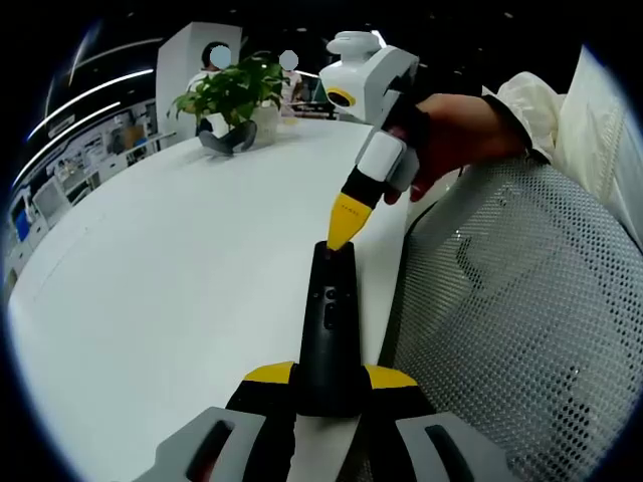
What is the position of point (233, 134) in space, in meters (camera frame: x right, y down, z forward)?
(-0.288, -0.362, 0.493)

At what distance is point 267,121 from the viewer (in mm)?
518

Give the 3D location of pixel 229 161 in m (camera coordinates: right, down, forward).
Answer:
(-0.246, -0.232, 0.428)

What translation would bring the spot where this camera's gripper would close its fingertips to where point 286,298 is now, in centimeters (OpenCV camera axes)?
(-3.3, -1.9, 3.7)

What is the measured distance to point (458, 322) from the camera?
0.414 feet

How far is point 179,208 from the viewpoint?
258 mm

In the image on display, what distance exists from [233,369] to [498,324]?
171 mm

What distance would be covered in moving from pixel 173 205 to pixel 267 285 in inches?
9.84

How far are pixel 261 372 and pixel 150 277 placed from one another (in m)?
0.173

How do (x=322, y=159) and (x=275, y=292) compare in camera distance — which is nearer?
(x=275, y=292)

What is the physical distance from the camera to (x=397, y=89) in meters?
0.108

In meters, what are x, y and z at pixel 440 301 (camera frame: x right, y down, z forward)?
(0.087, 0.035, 0.153)

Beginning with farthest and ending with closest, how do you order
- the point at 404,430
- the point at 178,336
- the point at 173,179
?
the point at 173,179
the point at 178,336
the point at 404,430

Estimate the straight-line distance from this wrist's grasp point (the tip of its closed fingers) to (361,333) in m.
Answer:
0.028

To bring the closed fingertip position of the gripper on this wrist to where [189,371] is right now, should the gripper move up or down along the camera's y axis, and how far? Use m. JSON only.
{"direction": "down", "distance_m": 0.026}

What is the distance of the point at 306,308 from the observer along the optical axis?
5.41 inches

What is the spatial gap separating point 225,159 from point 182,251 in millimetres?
364

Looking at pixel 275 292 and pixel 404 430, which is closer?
pixel 404 430

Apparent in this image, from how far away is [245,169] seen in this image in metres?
0.381

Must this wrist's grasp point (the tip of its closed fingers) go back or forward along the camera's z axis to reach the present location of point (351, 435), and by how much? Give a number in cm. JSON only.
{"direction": "back", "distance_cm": 3.5}

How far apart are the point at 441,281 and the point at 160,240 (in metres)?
0.312

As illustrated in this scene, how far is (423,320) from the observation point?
15.6cm

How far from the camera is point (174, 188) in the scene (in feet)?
1.040

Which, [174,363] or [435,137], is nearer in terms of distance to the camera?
[174,363]

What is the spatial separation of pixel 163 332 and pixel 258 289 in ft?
0.302

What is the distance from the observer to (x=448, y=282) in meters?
0.155

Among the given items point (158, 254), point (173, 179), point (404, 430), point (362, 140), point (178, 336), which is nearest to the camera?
point (404, 430)
